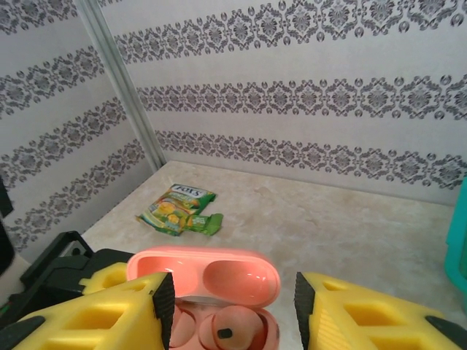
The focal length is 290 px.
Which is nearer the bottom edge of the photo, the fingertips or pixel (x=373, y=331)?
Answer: pixel (x=373, y=331)
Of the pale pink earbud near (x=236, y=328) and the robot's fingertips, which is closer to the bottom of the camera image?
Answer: the pale pink earbud near (x=236, y=328)
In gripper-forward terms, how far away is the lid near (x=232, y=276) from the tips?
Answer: 0.012 metres
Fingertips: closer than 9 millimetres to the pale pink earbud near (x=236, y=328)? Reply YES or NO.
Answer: NO
